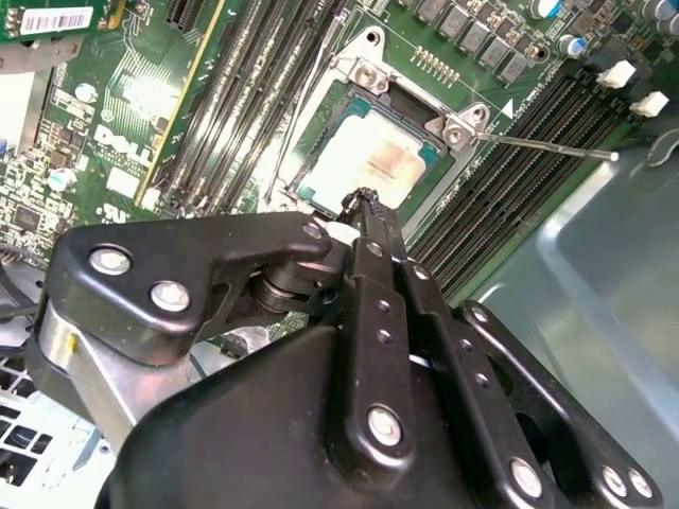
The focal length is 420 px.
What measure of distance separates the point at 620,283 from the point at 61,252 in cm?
18.2

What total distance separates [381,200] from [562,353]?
10.0 cm

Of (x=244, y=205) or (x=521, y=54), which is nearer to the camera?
(x=521, y=54)

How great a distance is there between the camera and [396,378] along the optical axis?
0.07 m

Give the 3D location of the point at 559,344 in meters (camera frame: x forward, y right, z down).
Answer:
(0.171, 0.091, 0.038)

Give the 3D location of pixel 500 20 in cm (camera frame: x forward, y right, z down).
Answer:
(16.4, 6.4, -9.1)

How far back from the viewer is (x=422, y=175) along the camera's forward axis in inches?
7.64

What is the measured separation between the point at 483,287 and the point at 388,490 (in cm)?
18.1

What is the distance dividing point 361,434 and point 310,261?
0.06 m

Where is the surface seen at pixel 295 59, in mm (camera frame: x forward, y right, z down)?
(171, -17, -78)

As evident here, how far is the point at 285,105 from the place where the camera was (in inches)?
7.11

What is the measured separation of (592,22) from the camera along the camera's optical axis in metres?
0.16

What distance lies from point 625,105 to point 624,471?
144 millimetres

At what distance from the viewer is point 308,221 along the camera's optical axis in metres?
0.12

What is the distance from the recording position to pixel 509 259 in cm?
22.0

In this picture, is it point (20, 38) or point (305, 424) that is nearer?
point (305, 424)

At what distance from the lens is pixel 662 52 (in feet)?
0.56

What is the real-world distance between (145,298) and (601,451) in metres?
0.10

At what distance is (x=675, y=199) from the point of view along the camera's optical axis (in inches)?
6.23

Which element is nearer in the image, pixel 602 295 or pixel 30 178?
pixel 602 295

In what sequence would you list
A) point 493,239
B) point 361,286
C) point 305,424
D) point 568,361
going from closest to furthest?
point 305,424 → point 361,286 → point 568,361 → point 493,239

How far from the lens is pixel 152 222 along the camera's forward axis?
0.282ft

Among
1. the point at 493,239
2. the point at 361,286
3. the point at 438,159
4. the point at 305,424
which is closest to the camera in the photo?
the point at 305,424
